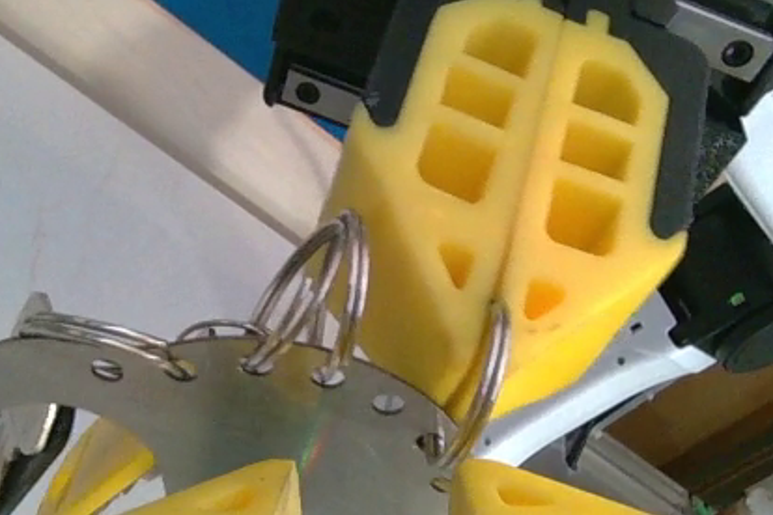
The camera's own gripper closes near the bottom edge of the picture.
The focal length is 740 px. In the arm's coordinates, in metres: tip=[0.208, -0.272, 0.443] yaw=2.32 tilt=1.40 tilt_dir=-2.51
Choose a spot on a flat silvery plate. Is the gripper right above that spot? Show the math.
Flat silvery plate: at (232, 430)
Going straight down, the gripper lands: below the image
Gap right in the image: about -0.016 m
Gap up in the image: about 0.009 m
Image right, in the arm's axes = (cos(yaw), sin(yaw)) = (cos(2.32), sin(2.32)) = (-0.681, 0.732)
Image up, in the arm's axes = (-sin(yaw), cos(yaw)) = (-0.732, -0.681)
Move = gap right * image right + gap up * image up = -0.016 * (-0.681, 0.732) + 0.009 * (-0.732, -0.681) = (0.004, -0.018) m
Goal = tip + move = (0.208, -0.272) + (0.004, -0.018) = (0.212, -0.290) m
Length of the move = sqrt(0.004^2 + (-0.018)^2) = 0.018 m
Lined up (within 0.02 m)? 0.018 < 0.02, so yes
